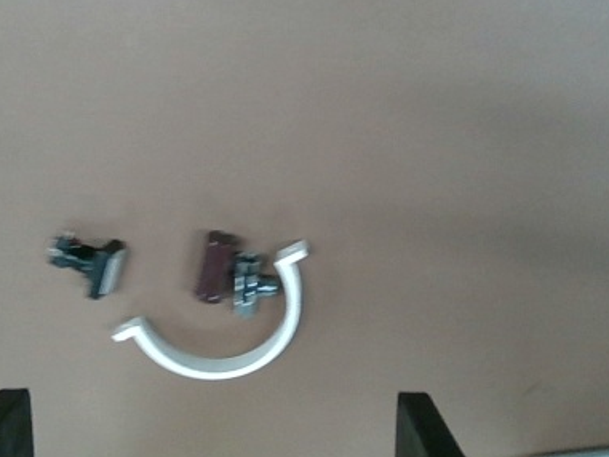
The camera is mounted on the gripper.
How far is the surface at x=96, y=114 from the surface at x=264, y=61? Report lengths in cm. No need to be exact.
~15 centimetres.
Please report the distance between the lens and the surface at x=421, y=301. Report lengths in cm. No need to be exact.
~59 centimetres.
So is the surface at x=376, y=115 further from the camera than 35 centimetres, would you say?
Yes.
